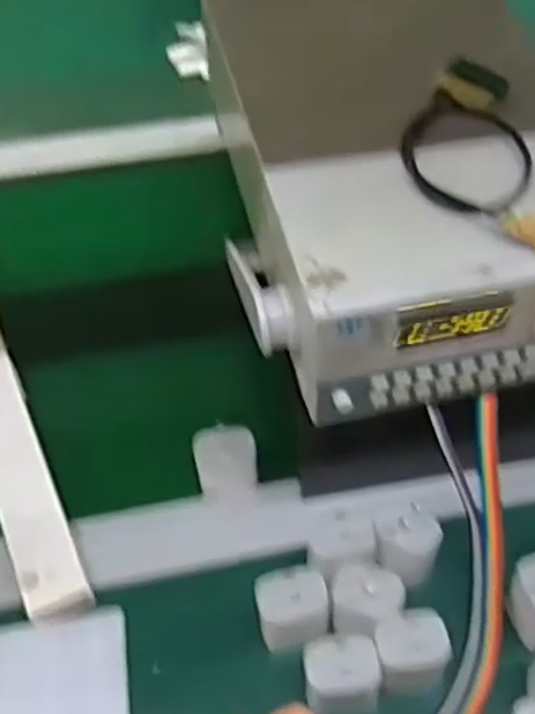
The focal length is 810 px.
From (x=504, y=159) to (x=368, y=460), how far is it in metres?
0.235

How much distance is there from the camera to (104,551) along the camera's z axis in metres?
0.551

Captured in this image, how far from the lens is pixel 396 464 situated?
57.8 cm

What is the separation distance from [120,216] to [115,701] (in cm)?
43.6

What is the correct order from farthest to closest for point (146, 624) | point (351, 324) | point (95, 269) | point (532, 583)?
point (95, 269)
point (146, 624)
point (532, 583)
point (351, 324)

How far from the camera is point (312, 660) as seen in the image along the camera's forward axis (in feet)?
1.446

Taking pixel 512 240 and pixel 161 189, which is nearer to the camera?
pixel 512 240

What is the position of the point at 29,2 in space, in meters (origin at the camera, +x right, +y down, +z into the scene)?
(-0.303, -0.454, 1.072)

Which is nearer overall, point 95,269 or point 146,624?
point 146,624

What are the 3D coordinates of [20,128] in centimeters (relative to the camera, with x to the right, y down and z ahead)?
(-33.1, -30.7, 112.5)

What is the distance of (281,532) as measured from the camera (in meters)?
0.546

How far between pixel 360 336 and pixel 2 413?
0.303 metres

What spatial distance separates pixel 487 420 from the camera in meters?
0.479

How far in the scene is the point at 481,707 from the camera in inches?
17.99

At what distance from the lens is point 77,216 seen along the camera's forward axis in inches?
29.51

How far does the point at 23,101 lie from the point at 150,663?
2.787 feet

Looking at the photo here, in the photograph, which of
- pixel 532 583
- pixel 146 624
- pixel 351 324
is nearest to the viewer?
pixel 351 324

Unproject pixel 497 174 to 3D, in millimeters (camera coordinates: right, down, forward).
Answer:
(130, -103, 452)

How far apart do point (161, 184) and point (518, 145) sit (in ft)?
1.245

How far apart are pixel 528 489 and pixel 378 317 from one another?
0.868 feet

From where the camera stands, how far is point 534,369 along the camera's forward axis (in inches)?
18.16

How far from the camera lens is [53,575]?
0.510 m

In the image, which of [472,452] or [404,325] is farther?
[472,452]
